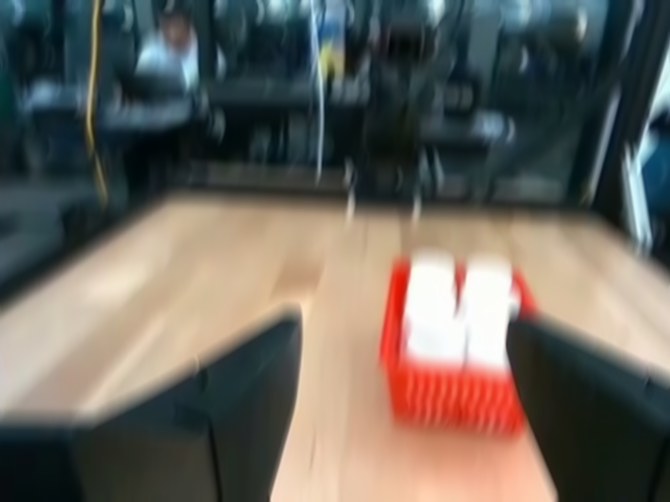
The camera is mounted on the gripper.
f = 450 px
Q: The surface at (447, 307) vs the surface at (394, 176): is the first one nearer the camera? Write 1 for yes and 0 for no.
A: 1
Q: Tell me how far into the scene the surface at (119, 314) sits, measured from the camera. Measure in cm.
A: Somewhere near 43.4 cm.
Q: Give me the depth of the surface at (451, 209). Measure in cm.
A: About 76.1 cm.
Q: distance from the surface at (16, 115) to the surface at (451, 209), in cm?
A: About 224.4 cm apart.
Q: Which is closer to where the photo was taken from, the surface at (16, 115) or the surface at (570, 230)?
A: The surface at (570, 230) is closer.
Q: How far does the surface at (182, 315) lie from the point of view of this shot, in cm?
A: Estimated at 43.3 cm.
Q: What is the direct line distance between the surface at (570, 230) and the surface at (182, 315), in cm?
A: That's roughly 58.3 cm.
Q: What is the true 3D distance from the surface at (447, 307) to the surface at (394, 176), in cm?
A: Roughly 43.8 cm in a straight line.
